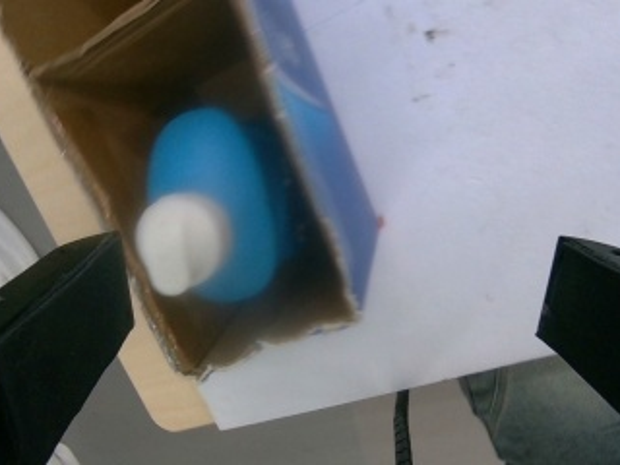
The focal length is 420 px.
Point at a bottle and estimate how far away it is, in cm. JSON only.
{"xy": [216, 241], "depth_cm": 14.8}
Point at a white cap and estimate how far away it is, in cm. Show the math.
Pixel: (183, 229)
Opposite edges: (142, 260), (225, 218)
Size in the image = sqrt((225 - 142)**2 + (260 - 218)**2) = 93 px
Real size ~ 3.2 cm
Depth = focal length * real size / size in the image = 420 * 3.2 / 93 = 14.5 cm
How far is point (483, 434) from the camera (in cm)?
103.7
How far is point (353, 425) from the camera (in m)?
1.13
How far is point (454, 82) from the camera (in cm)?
28.9
